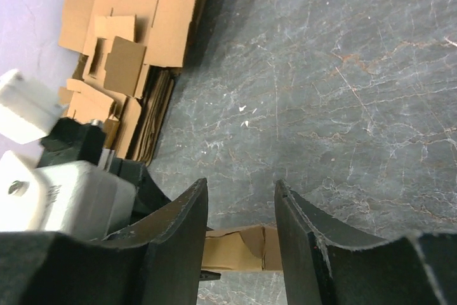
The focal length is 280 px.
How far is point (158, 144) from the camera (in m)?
0.446
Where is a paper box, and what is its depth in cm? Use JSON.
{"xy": [242, 249], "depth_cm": 16.3}
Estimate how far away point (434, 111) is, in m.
0.204
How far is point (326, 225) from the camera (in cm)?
8.3
